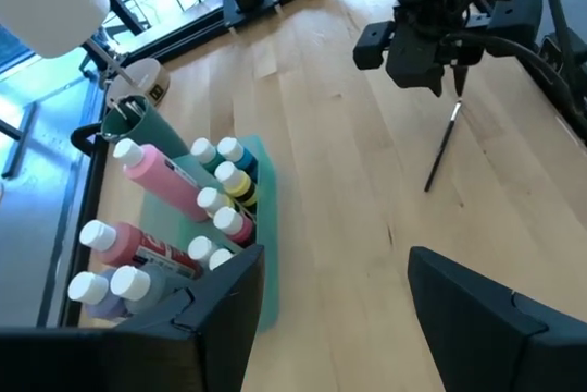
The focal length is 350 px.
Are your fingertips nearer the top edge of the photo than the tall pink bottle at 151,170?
No.
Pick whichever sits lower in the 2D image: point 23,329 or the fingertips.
In the 2D image, point 23,329 appears lower than the fingertips.
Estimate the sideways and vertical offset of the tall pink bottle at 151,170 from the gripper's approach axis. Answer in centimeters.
You'd move 19.5 centimeters to the left and 5.6 centimeters down.
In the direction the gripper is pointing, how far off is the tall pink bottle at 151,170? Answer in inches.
Something like 12.4 inches.
